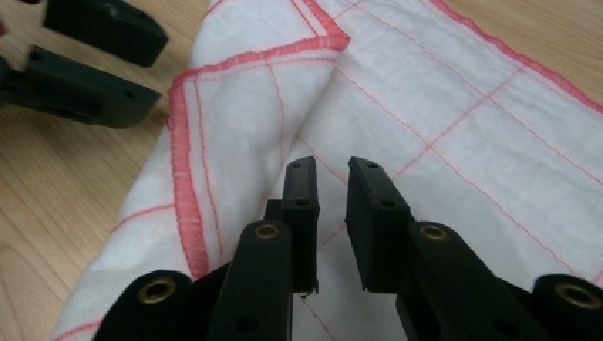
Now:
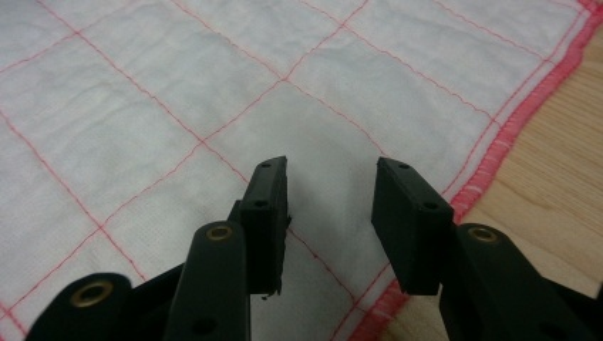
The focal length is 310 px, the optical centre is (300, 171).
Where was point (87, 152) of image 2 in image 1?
hidden
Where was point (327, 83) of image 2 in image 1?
hidden
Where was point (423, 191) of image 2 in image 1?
on the gripper
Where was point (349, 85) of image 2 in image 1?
hidden
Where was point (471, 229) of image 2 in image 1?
on the gripper
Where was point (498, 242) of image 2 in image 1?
on the gripper
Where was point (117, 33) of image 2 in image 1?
hidden
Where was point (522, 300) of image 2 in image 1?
on the gripper
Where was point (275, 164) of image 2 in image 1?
on the gripper
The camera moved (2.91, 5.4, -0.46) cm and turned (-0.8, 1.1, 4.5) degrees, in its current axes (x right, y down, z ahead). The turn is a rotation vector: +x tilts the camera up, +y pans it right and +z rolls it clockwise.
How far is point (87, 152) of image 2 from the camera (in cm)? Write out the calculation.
Same point in image 1: hidden, so can't triangulate
Depth by eye ~ 12.0 cm
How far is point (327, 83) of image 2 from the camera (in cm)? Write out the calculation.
Same point in image 1: hidden, so can't triangulate
Depth by eye ~ 13.6 cm
